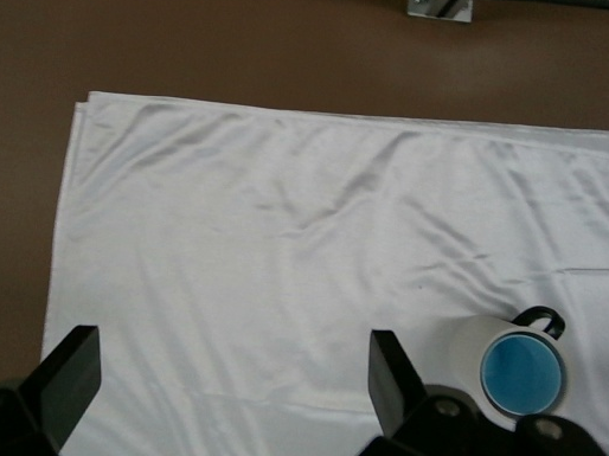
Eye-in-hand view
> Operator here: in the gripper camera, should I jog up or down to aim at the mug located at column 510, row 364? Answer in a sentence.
Going by the hand-eye camera, the hand must shift toward the mug located at column 510, row 364 down.
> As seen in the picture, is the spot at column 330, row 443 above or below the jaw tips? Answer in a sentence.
The spot at column 330, row 443 appears below the jaw tips in the picture.
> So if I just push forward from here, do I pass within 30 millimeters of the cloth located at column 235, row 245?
No
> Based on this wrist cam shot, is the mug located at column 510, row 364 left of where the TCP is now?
No
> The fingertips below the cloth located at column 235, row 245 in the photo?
Yes.
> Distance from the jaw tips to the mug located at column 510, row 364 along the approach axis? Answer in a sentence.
To be level with the mug located at column 510, row 364, the gripper must still advance 307 millimeters.
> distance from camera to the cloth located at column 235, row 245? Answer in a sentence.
The depth of the cloth located at column 235, row 245 is 553 millimeters.
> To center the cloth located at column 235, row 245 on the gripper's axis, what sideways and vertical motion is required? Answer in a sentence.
In the end effector's frame, pointing the fingers straight at the cloth located at column 235, row 245 calls for a shift of 25 millimeters to the left and 55 millimeters down.
